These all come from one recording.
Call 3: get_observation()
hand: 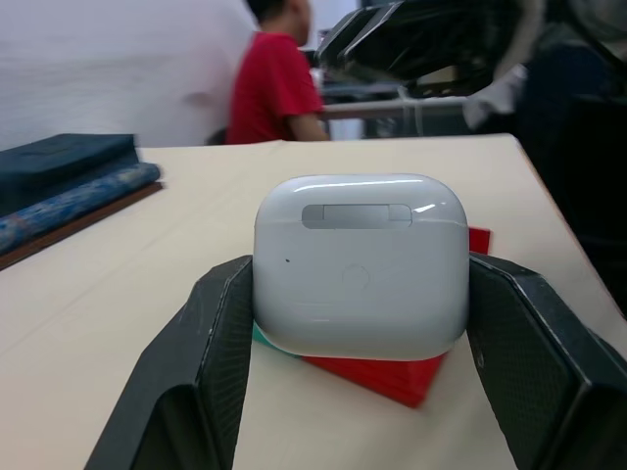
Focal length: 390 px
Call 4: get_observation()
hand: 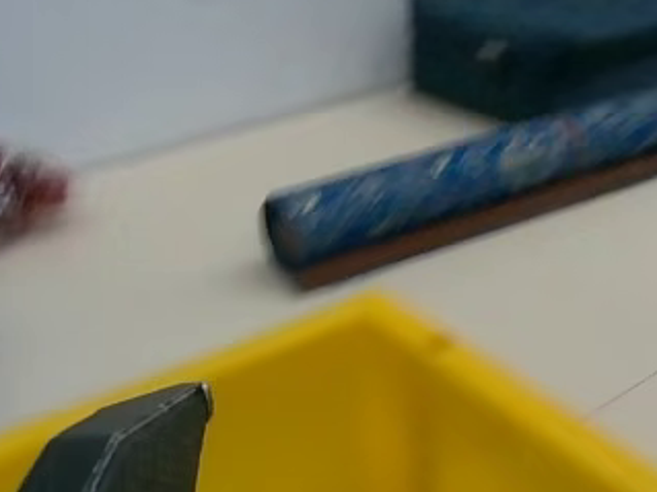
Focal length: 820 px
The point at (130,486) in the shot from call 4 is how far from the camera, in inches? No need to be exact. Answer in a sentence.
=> From where the picture was taken, the point at (130,486) in the shot from call 4 is about 3 inches away.
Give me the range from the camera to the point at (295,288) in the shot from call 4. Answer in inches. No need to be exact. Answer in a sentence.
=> The depth of the point at (295,288) in the shot from call 4 is 16 inches.
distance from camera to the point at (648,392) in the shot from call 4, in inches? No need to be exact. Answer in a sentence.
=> The estimated depth of the point at (648,392) in the shot from call 4 from the camera is 12 inches.
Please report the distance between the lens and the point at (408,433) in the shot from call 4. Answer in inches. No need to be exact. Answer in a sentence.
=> From the lens, the point at (408,433) in the shot from call 4 is about 8 inches away.
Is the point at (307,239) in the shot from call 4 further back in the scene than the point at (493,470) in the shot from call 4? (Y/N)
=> Y.
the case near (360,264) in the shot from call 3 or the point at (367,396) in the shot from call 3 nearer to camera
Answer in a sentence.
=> In the comparison between the case near (360,264) in the shot from call 3 and the point at (367,396) in the shot from call 3, the closer to the camera is the case near (360,264) in the shot from call 3.
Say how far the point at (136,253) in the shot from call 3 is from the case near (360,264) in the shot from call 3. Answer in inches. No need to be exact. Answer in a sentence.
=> The case near (360,264) in the shot from call 3 lies at a distance from the point at (136,253) in the shot from call 3 of about 15 inches.
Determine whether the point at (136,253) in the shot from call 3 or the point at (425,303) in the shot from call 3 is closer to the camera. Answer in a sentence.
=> Checking the point at (136,253) in the shot from call 3 against the point at (425,303) in the shot from call 3, the one with less depth is the point at (425,303) in the shot from call 3.
